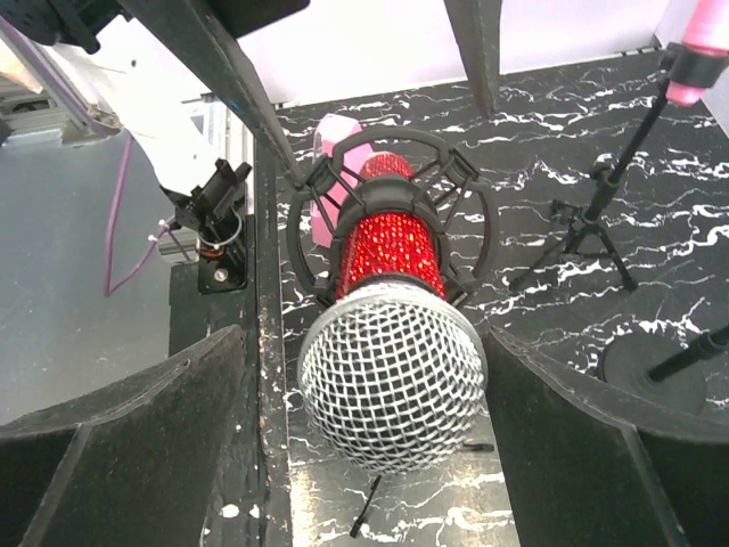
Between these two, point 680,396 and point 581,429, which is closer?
point 581,429

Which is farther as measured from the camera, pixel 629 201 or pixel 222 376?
pixel 629 201

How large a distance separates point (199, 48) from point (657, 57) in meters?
0.90

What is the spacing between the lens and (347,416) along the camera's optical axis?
11.1 centimetres

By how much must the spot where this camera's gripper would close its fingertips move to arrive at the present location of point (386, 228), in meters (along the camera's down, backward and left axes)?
(-0.039, -0.027, -0.010)

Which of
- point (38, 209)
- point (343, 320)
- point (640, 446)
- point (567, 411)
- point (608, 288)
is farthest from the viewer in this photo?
point (38, 209)

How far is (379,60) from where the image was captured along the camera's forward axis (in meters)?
0.79

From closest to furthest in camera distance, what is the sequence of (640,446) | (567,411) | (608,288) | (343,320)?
(640,446)
(567,411)
(343,320)
(608,288)

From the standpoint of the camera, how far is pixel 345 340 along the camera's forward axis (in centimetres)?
11.5

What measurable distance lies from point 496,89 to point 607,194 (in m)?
0.35

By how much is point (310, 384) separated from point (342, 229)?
91mm

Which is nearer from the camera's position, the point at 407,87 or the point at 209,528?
the point at 209,528

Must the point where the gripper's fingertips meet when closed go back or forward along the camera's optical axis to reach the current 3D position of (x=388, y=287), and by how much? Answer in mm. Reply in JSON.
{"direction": "back", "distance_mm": 26}

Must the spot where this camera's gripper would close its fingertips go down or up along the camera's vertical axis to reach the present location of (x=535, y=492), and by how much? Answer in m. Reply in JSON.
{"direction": "down", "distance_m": 0.030}

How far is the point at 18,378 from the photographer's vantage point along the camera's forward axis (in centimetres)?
59.4

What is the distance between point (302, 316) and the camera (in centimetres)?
60.3

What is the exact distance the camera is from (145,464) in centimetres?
8.5

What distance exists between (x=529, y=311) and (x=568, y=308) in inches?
2.03

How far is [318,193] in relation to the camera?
0.21m

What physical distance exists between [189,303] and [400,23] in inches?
22.10

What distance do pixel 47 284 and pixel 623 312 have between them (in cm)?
81.4

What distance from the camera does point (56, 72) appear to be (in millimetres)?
731

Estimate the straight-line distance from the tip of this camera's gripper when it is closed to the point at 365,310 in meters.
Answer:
0.04

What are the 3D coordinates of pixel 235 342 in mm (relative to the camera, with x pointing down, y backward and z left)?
(21, -144, 42)

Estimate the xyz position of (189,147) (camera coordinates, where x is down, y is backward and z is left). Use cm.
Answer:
(-14.7, -50.0, 19.7)

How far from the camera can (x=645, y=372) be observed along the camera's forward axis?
1.685 feet

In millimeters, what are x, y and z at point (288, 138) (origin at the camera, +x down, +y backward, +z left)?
(-236, -755, 129)
